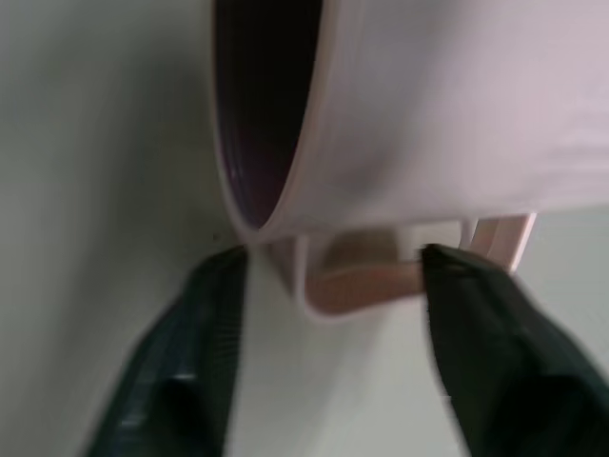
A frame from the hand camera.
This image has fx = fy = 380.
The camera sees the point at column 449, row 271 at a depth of 3 inches.
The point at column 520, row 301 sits 3 inches from the camera.
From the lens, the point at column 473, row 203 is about 3 inches away.
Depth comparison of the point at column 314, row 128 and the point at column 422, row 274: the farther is the point at column 422, row 274.
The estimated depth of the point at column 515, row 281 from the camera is 3 inches.
